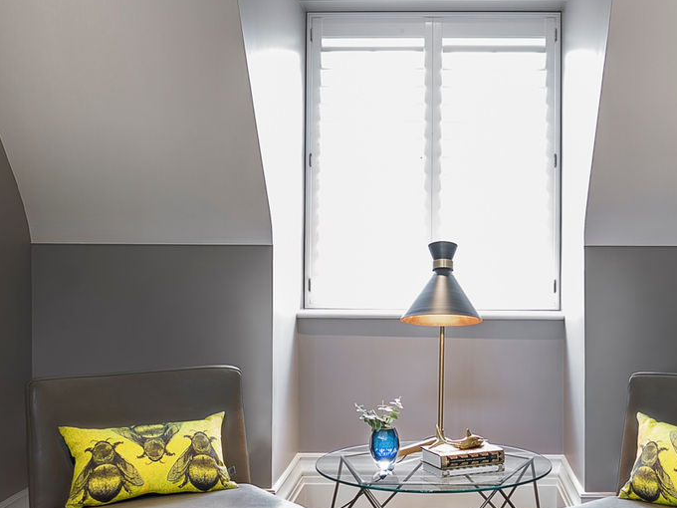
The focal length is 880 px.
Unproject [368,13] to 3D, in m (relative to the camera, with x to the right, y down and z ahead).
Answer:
(0.15, -1.10, 4.04)

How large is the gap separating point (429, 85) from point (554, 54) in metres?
0.58

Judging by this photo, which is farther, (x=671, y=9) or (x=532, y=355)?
(x=532, y=355)

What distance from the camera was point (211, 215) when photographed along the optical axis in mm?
3551

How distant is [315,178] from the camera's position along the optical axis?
4058mm

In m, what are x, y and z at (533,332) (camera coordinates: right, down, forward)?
(0.88, 0.35, 3.87)

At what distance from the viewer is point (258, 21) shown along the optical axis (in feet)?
10.6

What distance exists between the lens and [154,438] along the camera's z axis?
273 cm

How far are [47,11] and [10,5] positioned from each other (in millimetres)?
116

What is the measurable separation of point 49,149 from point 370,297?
1.49 meters

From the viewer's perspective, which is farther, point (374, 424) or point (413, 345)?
point (413, 345)

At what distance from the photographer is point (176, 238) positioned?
12.0ft

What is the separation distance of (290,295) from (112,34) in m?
1.31

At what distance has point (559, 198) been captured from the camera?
388 centimetres

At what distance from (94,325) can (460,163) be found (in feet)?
5.60

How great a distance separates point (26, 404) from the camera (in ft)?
8.96

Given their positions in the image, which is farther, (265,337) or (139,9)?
(265,337)

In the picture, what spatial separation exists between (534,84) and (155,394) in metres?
2.15

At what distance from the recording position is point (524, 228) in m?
3.93

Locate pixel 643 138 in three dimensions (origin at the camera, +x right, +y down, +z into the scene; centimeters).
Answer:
(113, -42, 313)

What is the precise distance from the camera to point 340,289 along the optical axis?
4.07 m
